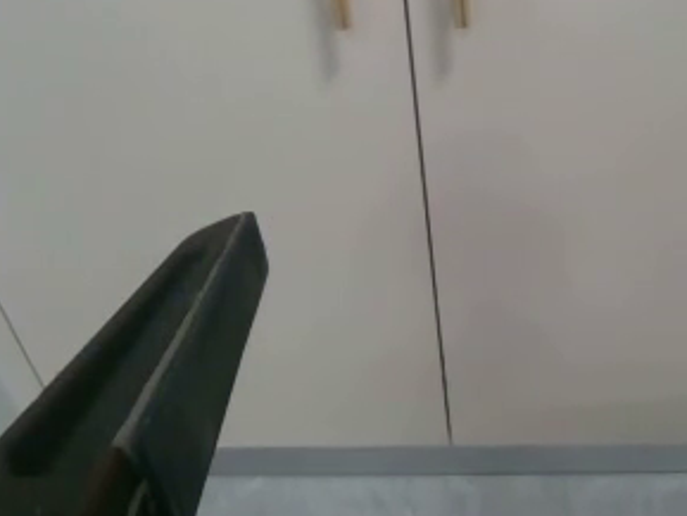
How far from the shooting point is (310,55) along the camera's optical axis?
58.0 centimetres

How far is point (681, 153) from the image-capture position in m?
0.569

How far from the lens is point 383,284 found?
69.4cm

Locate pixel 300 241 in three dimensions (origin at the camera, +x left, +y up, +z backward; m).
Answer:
(0.031, 0.014, -0.680)

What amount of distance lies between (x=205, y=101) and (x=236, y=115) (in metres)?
0.024

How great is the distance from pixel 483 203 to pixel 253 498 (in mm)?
478

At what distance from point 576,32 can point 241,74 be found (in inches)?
9.65

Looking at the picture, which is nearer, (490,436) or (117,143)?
(117,143)

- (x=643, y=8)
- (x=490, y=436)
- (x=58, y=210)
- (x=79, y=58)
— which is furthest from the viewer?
(x=490, y=436)

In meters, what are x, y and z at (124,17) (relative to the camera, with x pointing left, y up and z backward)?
(0.147, 0.168, -0.590)

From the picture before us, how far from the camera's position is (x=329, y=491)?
90.4cm

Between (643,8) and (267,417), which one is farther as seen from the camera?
(267,417)

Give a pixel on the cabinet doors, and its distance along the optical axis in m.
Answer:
(431, 115), 0.590 m

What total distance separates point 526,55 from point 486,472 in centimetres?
50.7

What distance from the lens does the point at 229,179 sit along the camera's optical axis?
0.655 m

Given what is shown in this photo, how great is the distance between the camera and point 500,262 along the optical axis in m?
0.659

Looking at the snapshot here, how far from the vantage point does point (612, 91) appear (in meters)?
0.551

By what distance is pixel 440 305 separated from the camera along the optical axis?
697 millimetres
